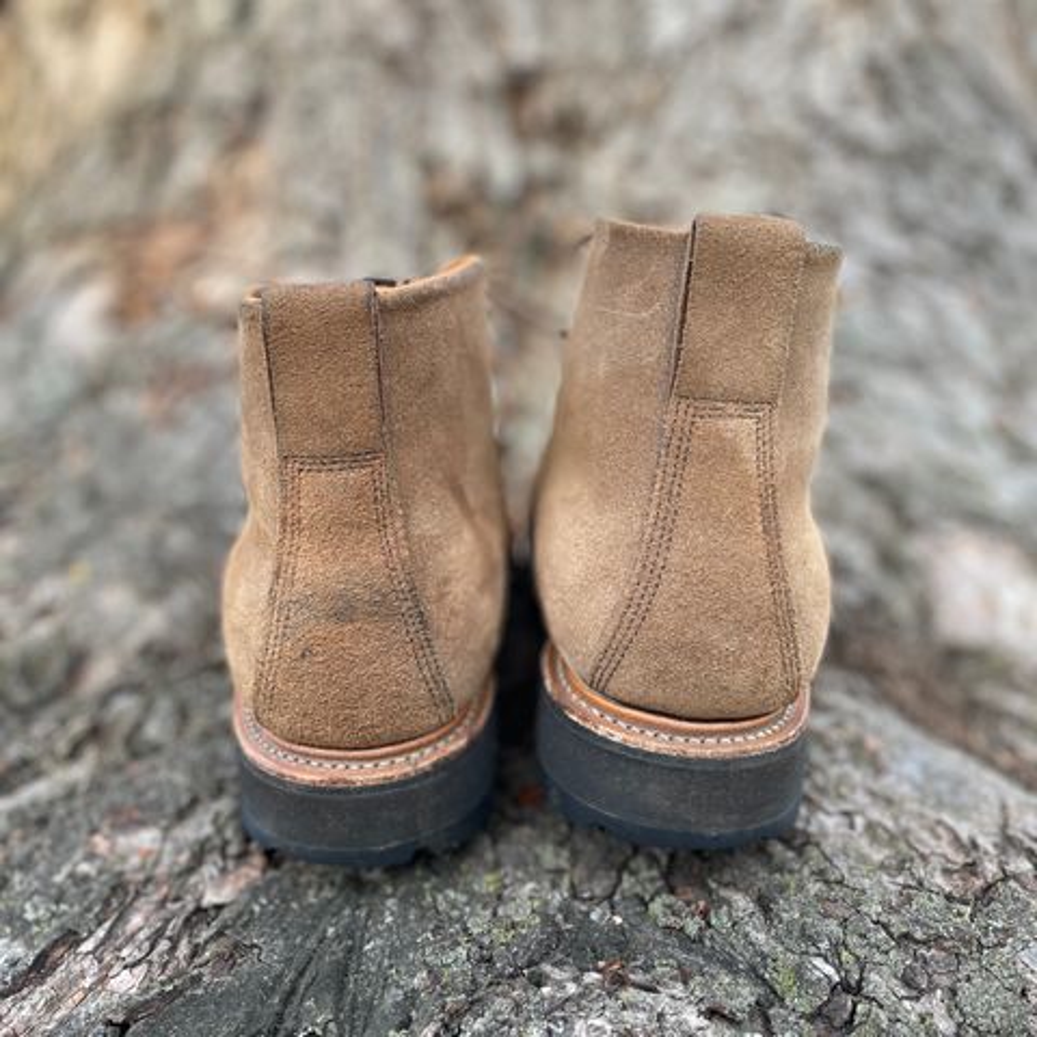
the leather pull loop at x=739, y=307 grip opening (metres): 0.030
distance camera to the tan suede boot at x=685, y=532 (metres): 0.409
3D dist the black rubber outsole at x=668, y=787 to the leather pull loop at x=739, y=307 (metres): 0.133
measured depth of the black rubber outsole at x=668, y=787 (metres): 0.410
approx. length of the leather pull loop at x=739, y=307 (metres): 0.050
